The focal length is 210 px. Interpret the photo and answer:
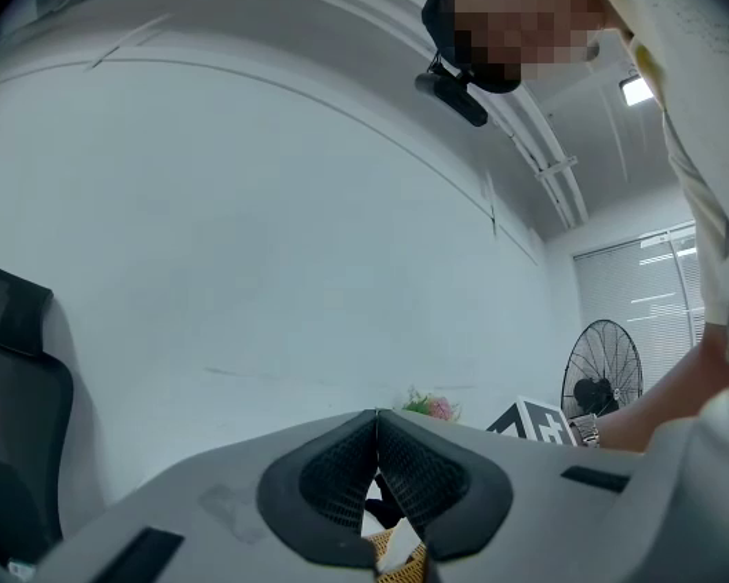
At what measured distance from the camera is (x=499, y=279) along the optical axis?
1.146 meters

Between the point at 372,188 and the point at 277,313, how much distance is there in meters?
0.584

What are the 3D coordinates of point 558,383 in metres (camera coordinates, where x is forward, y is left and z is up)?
(1.558, -2.039, -0.932)

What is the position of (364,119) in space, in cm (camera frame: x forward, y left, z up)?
(85.0, 0.5, 82.4)

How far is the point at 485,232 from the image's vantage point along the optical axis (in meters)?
1.175

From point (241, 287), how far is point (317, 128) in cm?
67.5

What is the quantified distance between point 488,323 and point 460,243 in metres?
0.441

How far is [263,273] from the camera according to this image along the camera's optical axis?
20.18 inches

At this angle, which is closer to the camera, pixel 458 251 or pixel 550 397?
pixel 458 251

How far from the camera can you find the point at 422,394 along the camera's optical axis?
2.204 ft

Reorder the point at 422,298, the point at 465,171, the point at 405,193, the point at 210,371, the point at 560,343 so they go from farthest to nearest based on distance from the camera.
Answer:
1. the point at 560,343
2. the point at 465,171
3. the point at 405,193
4. the point at 422,298
5. the point at 210,371

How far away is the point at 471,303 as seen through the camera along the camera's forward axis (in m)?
0.932

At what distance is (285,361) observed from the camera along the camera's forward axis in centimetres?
48.9

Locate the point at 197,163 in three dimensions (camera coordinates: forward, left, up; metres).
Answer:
(0.468, 0.482, 0.381)

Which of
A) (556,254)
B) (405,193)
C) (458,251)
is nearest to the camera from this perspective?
(405,193)

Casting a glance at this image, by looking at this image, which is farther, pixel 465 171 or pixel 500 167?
pixel 500 167

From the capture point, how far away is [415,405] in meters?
0.535

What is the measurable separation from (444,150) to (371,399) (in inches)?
58.85

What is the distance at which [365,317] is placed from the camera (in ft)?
2.077

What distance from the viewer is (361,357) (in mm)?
595

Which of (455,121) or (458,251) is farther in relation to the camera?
(455,121)

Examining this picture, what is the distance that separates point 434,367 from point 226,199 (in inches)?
34.43

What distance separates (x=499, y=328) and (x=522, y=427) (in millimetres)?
1106
